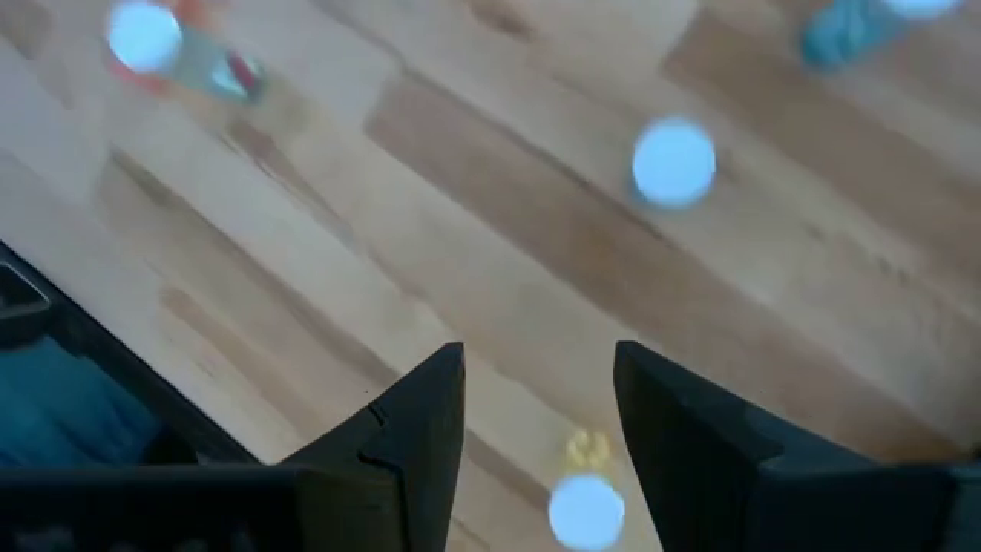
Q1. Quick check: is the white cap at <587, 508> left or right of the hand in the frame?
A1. Right

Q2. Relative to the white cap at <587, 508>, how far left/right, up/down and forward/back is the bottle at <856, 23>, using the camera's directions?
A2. Right: 10.0 cm, then up: 18.6 cm, then back: 0.7 cm

